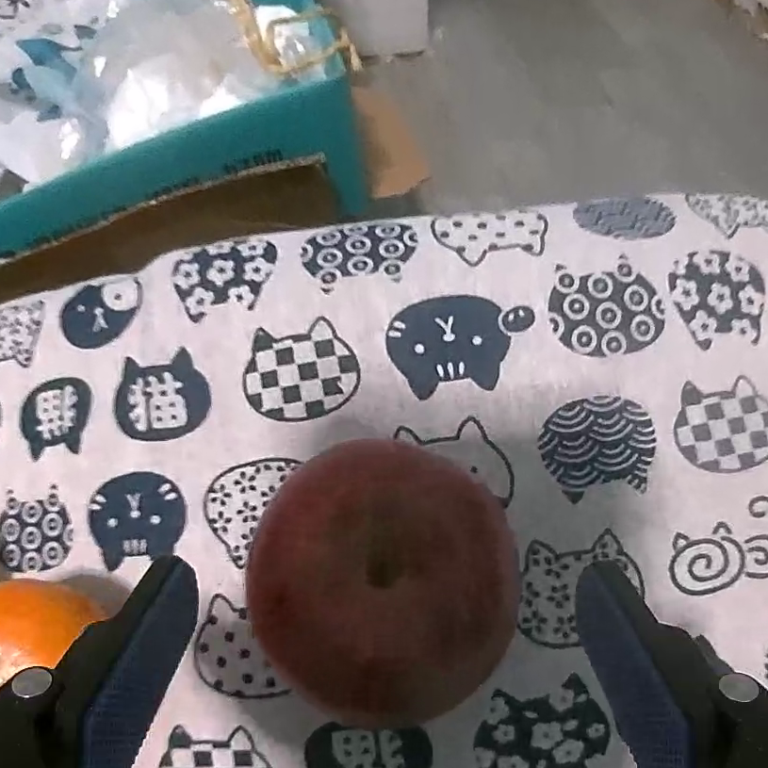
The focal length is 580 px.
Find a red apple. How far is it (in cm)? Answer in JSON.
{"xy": [381, 565], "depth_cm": 12.1}
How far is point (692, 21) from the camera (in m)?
0.964
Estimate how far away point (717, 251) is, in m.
0.185
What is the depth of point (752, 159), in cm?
75.1
